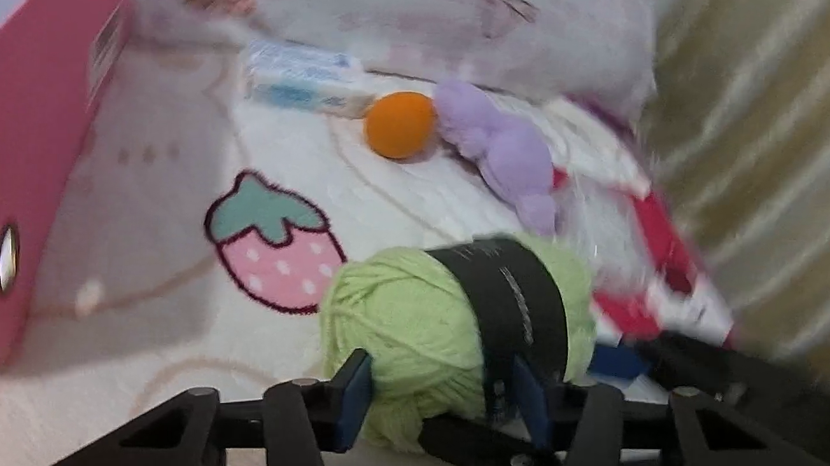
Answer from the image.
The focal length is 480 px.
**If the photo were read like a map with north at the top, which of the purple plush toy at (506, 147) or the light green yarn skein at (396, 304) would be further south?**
the light green yarn skein

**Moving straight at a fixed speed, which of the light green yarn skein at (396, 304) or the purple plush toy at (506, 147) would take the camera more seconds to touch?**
the purple plush toy

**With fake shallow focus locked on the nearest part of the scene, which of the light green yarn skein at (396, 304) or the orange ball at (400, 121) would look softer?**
the orange ball

